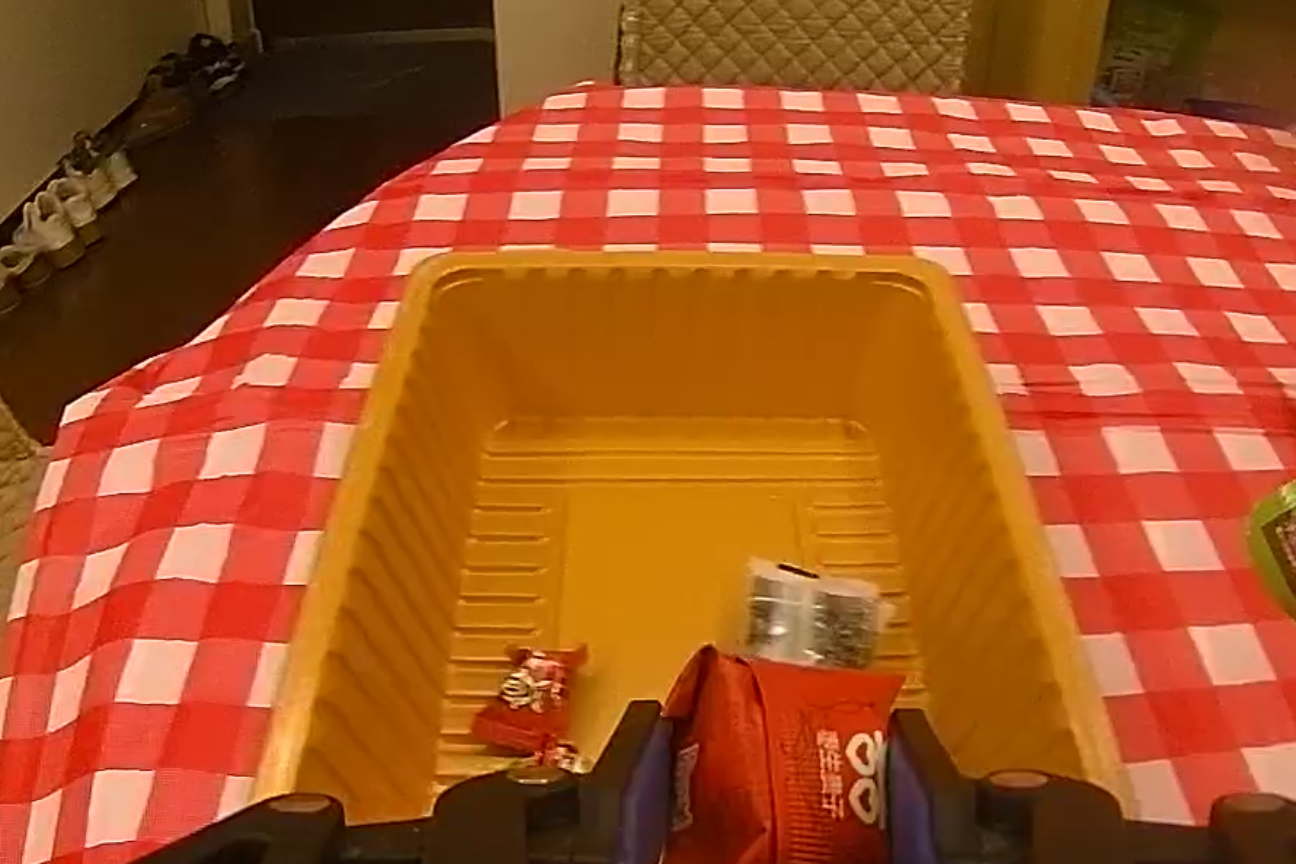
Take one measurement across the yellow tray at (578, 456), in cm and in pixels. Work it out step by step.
True size ≈ 21.1 cm
Edge pixels: (324, 542), (1032, 508)
Apparent size = √((1032 - 324)² + (542 - 508)²) = 709 px
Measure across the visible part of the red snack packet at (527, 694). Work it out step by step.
True size ≈ 3.2 cm
Edge pixels: (513, 750), (539, 650)
Apparent size = √((539 - 513)² + (750 - 650)²) = 103 px
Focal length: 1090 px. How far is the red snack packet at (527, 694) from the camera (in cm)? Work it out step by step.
Distance from the camera = focal length × true size / apparent size = 1090 × 3.2 / 103 = 33.9 cm
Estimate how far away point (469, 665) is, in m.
0.342
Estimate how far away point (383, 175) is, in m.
2.278
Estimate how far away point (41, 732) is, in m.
0.333
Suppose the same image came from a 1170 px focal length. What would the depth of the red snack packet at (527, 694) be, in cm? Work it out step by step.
Distance from the camera = focal length × true size / apparent size = 1170 × 3.2 / 103 = 36.3 cm
